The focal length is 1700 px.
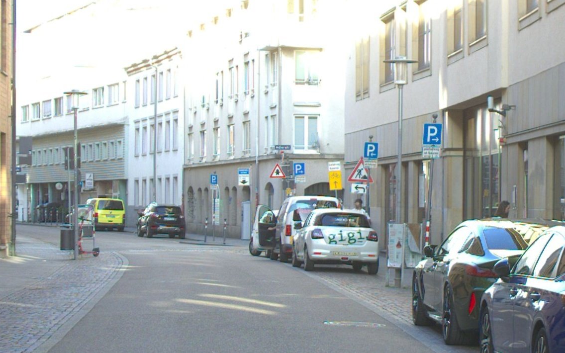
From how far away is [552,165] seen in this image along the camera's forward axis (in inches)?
1212

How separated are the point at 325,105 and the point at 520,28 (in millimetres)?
35279

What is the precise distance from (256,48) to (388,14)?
24.5 meters

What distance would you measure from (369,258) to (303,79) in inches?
1189

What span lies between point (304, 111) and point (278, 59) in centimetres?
401

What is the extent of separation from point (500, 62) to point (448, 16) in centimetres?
792

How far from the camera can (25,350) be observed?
1755 centimetres

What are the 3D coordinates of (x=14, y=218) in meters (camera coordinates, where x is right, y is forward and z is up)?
(-7.37, 46.75, -1.15)

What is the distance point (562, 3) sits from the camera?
29.9m

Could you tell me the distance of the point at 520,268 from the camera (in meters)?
14.7

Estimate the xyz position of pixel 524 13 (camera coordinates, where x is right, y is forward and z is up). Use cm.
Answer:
(485, 3427, 325)

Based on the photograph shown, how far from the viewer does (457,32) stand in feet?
139

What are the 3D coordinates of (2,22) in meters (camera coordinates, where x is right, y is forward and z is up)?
(-7.19, 43.82, 3.93)

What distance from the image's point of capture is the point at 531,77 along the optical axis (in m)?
33.4

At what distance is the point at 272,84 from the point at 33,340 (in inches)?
2144

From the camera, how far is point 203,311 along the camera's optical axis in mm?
22799

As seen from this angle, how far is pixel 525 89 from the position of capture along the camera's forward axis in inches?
1341

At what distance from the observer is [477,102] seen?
40.1 metres
